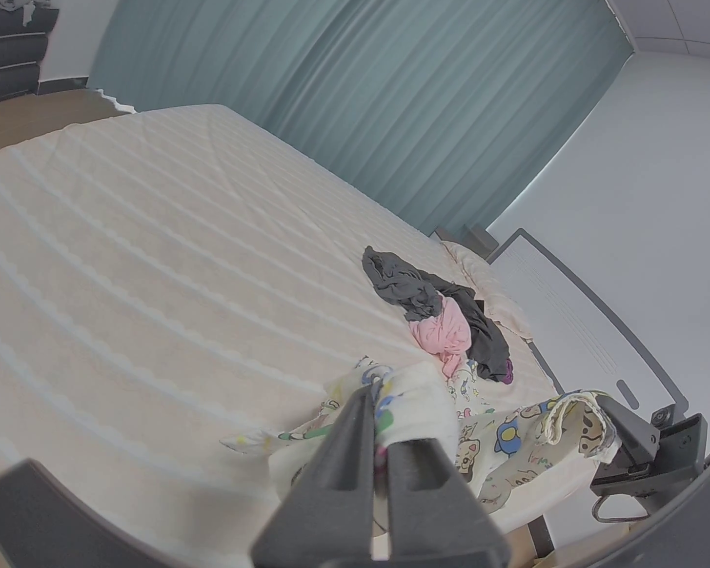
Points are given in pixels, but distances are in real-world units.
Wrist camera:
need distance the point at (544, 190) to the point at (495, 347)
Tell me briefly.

Best guess: 153 centimeters.

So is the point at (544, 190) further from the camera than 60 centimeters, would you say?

yes

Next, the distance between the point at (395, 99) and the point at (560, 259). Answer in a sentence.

I'd say 141 centimeters.

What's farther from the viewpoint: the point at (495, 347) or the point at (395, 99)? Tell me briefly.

The point at (395, 99), I'd say.

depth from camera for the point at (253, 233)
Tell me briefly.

Somewhere near 52 centimeters.

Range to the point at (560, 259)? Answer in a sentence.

It's roughly 122 centimeters from the lens.

